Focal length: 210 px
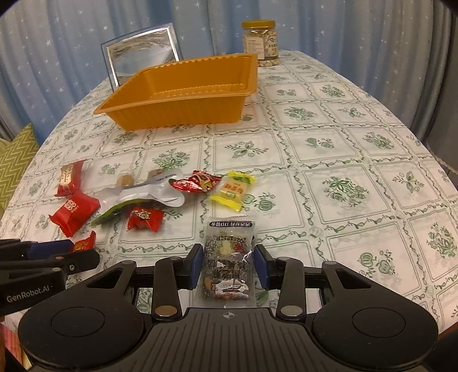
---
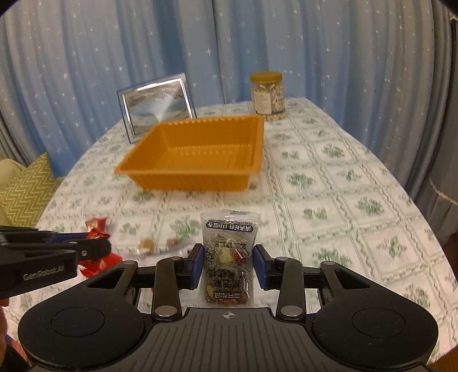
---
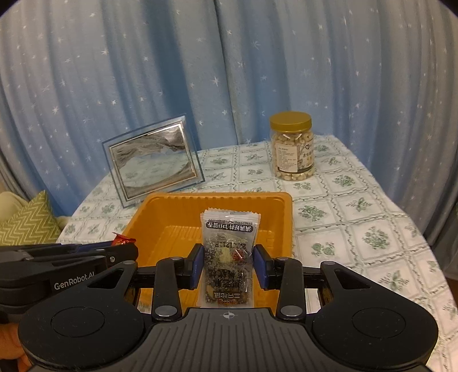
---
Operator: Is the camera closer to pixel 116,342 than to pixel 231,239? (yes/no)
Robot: yes
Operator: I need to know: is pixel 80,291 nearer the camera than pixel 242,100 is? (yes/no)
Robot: yes
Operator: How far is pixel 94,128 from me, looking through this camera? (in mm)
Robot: 693 millimeters
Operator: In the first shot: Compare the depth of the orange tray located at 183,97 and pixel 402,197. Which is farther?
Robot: the orange tray located at 183,97
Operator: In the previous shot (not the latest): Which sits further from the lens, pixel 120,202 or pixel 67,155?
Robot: pixel 67,155
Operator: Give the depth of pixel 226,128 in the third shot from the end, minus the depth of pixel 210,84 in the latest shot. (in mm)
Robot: -269 millimeters
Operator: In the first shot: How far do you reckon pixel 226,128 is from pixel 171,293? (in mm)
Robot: 278 millimeters
